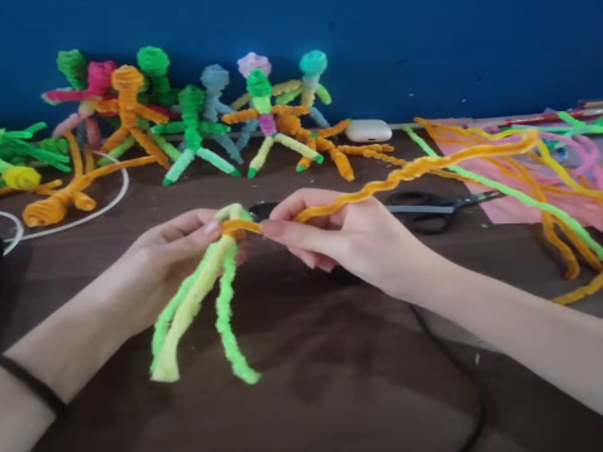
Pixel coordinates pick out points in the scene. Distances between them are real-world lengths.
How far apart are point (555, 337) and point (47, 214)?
0.372 m

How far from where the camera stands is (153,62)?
0.343 m

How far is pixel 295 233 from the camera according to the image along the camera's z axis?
0.240m

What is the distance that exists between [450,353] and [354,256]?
4.87 inches

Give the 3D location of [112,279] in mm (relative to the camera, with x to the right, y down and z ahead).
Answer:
(-113, 42, 239)

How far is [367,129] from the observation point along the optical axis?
0.463 m

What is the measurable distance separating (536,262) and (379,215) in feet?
0.617

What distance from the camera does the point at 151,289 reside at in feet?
0.814

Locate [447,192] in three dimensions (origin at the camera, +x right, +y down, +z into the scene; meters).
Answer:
(0.143, -0.045, 0.404)

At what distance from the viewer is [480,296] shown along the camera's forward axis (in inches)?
9.10

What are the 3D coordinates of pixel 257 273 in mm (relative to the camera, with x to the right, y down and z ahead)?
(-35, 48, 320)

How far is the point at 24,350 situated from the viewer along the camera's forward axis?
218 millimetres

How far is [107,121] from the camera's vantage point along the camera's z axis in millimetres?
408

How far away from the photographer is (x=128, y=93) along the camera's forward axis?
349 mm

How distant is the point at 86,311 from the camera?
0.756ft

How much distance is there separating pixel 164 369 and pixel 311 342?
10.5 cm
